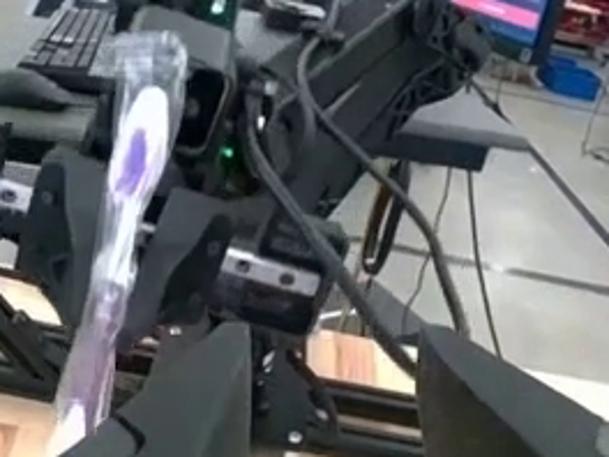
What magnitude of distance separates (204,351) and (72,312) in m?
0.16

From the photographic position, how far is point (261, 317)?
1.105ft

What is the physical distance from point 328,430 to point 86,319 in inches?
14.66

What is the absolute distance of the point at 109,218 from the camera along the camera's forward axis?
0.713ft

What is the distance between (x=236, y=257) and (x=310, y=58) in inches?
7.40

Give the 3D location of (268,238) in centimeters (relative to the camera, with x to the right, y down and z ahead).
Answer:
(-1.6, 0.5, 32.9)

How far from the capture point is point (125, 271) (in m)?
0.23

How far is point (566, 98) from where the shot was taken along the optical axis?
600.6cm

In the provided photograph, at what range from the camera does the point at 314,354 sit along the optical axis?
0.68 meters

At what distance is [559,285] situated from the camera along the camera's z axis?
3.07 m

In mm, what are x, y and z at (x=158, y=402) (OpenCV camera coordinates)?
(-15, 18, 78)

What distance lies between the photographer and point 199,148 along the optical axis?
31.4cm

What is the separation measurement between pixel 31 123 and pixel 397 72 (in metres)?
0.51

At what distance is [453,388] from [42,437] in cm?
49.1

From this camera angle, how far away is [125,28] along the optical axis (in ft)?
1.17

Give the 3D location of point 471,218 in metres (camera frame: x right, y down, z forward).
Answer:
(0.761, -0.048, 3.486)

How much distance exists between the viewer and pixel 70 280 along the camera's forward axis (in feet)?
0.83
